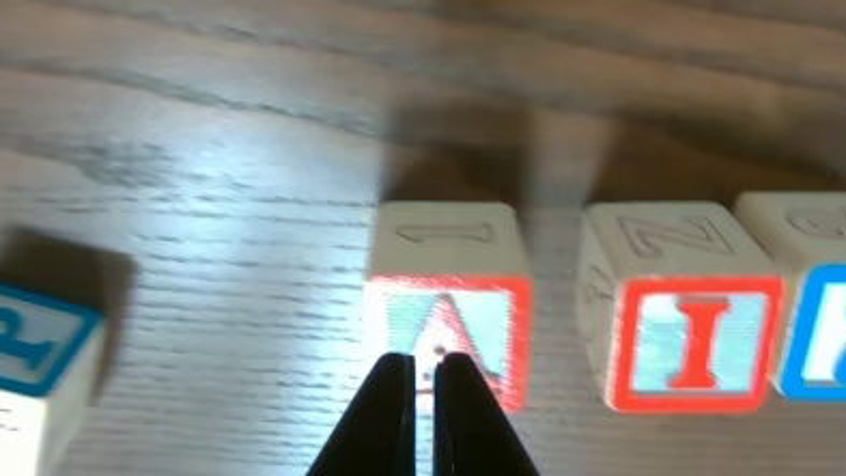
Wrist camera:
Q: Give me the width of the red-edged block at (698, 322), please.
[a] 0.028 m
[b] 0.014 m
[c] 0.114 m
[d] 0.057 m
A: [a] 0.028 m
